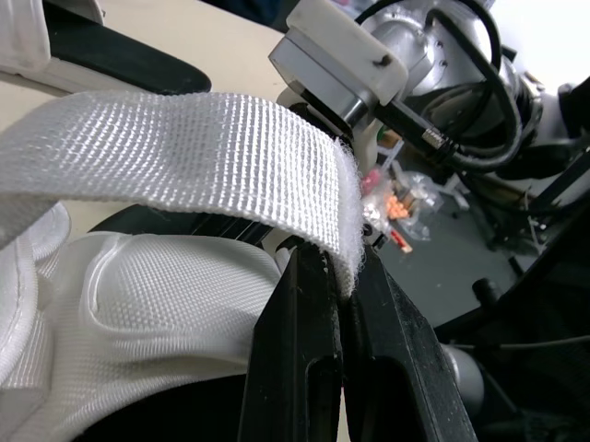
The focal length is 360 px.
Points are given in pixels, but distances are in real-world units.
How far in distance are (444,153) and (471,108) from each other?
103mm

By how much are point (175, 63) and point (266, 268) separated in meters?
0.279

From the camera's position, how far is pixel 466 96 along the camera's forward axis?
20.6cm

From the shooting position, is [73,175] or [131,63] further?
[131,63]

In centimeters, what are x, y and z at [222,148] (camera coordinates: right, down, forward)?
(-1.3, -1.3, 6.6)

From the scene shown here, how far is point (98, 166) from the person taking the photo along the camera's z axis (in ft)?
0.203

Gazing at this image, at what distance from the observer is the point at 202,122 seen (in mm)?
70

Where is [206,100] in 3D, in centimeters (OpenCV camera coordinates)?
(-1.8, -2.4, 7.3)

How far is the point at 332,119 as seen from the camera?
14.1 cm

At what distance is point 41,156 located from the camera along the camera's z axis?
62mm

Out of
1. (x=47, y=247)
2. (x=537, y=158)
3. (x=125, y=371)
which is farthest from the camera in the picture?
(x=537, y=158)

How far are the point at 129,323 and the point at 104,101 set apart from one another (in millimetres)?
52

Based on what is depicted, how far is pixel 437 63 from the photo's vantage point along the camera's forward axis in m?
0.199

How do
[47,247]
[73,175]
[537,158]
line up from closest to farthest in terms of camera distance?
1. [73,175]
2. [47,247]
3. [537,158]

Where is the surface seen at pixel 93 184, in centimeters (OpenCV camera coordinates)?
(-3.4, -0.6, 6.0)

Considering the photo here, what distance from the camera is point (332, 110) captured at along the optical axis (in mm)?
130

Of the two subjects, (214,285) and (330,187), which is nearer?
(330,187)

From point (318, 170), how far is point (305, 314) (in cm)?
2.9

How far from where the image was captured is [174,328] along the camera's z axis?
86 millimetres

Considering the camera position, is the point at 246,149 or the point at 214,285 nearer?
the point at 246,149

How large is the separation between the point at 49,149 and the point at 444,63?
20.0cm

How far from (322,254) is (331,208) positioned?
1.0 cm

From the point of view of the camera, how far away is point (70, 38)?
28.2 cm
